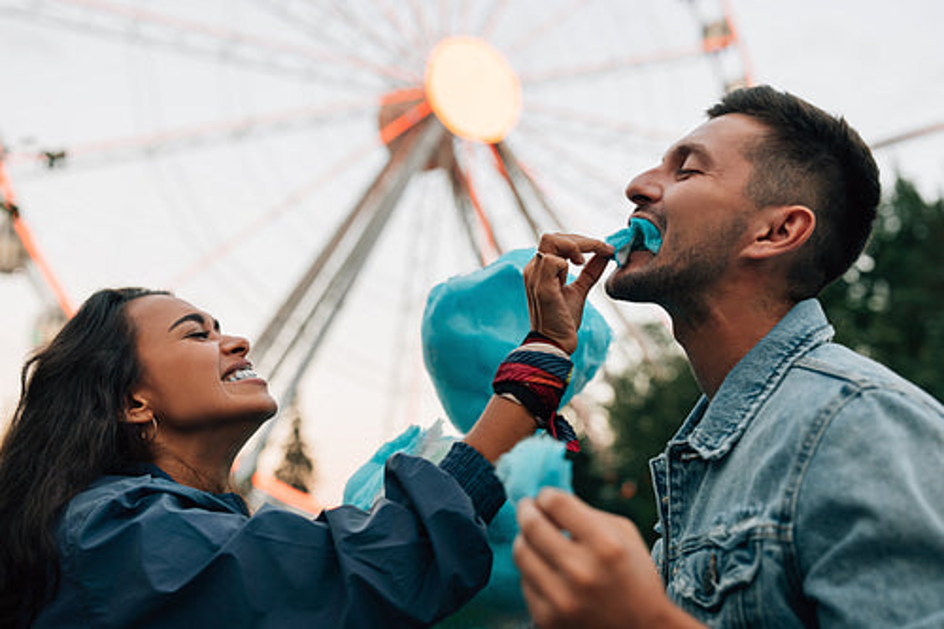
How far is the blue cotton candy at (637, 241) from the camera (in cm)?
209.2
